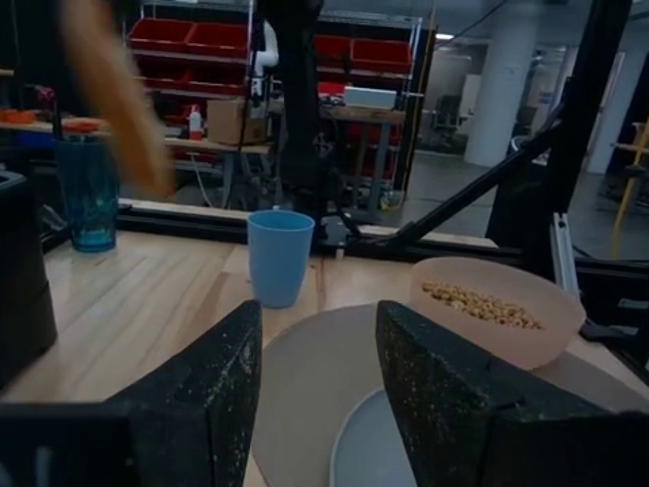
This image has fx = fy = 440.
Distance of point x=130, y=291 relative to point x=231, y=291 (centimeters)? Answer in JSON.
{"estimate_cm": 12.3}
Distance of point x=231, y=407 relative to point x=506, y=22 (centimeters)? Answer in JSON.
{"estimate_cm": 554.3}
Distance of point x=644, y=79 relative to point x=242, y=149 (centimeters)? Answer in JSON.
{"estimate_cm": 458.3}
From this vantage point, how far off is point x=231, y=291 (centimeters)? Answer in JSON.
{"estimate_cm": 54.7}
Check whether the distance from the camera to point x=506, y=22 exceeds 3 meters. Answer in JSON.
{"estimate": true}
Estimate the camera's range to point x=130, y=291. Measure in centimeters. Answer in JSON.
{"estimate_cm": 51.3}
